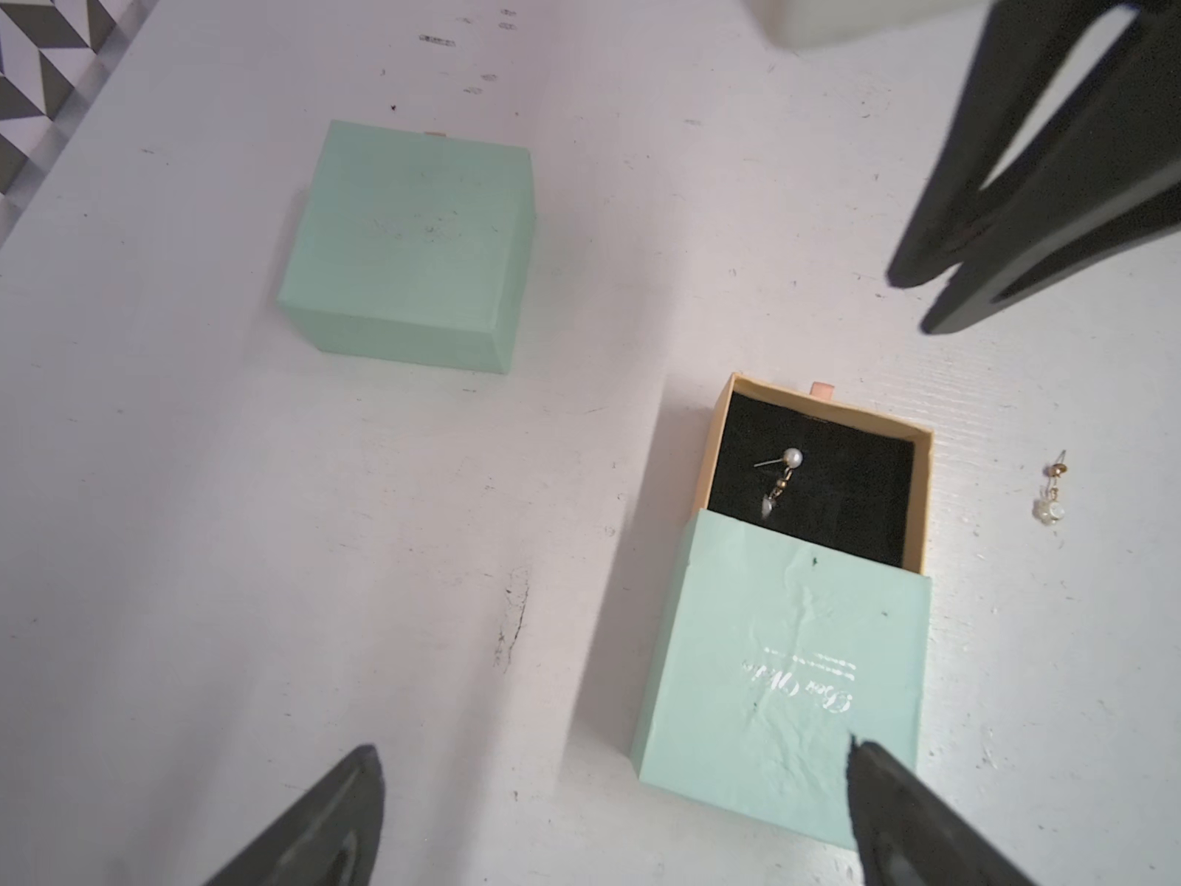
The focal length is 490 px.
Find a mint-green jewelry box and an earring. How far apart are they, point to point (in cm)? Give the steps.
Mint-green jewelry box: pixel (405, 272), depth ≈ 20.4 cm
Earring: pixel (1049, 512), depth ≈ 22.6 cm
Difference in the image plane ≈ 30.1 cm
Depth difference = 22.6 - 20.4 = 2.2 cm
Distance = √(difference in the image plane² + depth difference²) = √(30.1² + 2.2²) = 30.2 cm
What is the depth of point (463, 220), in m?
0.21
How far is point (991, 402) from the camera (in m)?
0.24
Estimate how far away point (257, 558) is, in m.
0.21
